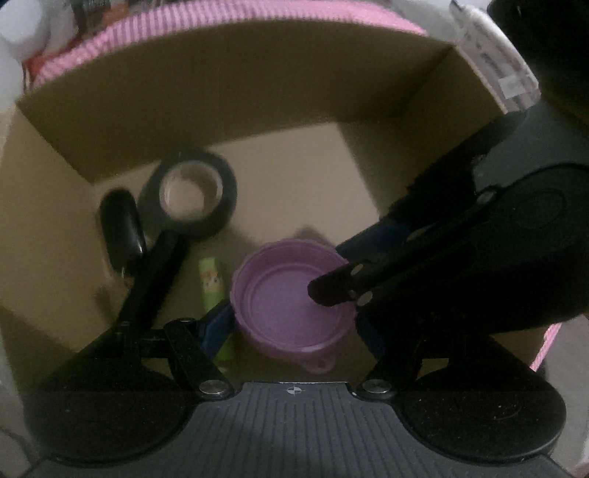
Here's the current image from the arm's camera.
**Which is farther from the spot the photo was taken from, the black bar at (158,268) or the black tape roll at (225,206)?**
black tape roll

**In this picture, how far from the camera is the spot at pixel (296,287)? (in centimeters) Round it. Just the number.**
16

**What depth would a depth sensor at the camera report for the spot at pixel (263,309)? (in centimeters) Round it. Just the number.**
16

